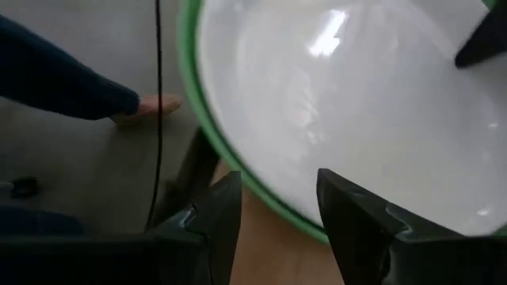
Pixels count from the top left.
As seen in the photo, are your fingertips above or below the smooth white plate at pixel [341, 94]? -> Below
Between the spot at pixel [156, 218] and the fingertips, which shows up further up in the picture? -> The fingertips
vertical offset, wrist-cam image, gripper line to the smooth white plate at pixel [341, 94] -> Up 1.0 in
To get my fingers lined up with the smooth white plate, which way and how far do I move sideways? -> Right 2.0 in
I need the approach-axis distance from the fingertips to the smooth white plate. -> 3.3 in
